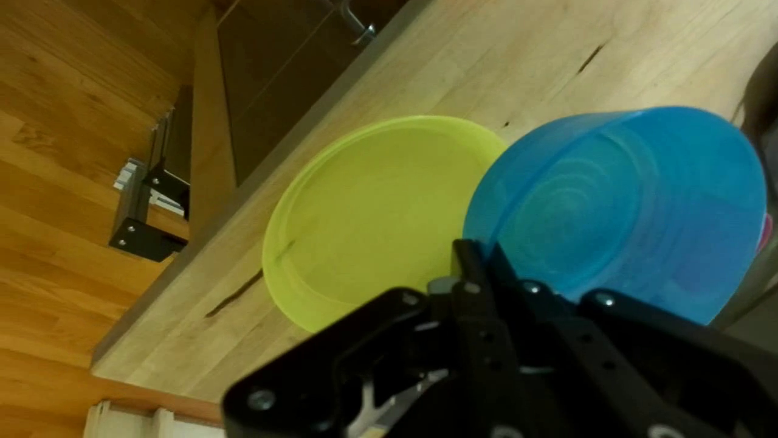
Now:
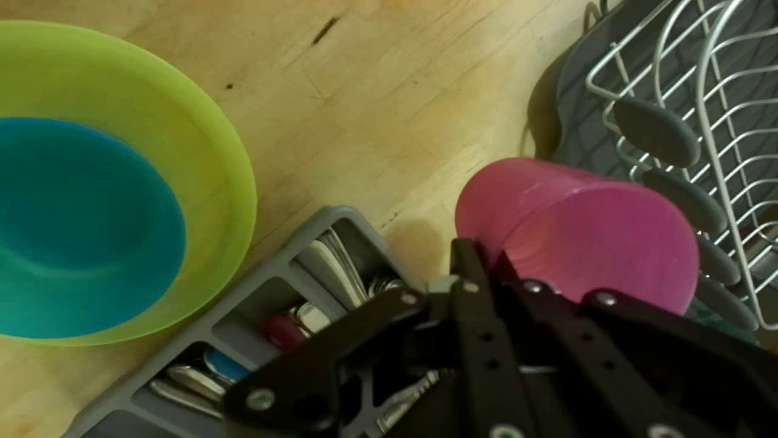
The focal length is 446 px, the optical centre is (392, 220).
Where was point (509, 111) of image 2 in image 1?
[730, 91]
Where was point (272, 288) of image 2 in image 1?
hidden
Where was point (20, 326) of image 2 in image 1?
hidden
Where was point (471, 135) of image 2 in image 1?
hidden
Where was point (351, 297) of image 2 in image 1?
hidden
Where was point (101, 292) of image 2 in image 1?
hidden
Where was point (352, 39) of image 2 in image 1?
[610, 60]
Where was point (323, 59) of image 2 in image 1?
[583, 83]
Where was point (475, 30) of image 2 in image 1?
[719, 24]
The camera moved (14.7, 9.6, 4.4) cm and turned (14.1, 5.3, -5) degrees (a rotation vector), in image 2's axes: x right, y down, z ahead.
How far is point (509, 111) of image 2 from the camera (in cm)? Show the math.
Same point in image 1: (730, 91)
Lens distortion: small
With the camera's turn undone = (730, 91) rotated by (-14.1, -5.3, 5) degrees = (665, 234)
Shift in x = 665 − 509 = 156 px
Pixels from centre = 665 − 392 = 273 px
Depth = (focal length × move right − pixels from centre × move ahead) ÷ shift = (446 × 14.7 − 273 × 4.4) ÷ 156 = (6556.2 − 1201.2) ÷ 156 = 5355 ÷ 156 = 34.3 cm
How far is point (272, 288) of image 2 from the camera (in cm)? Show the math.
Same point in image 1: hidden, so can't triangulate
Depth ≈ 32.4 cm
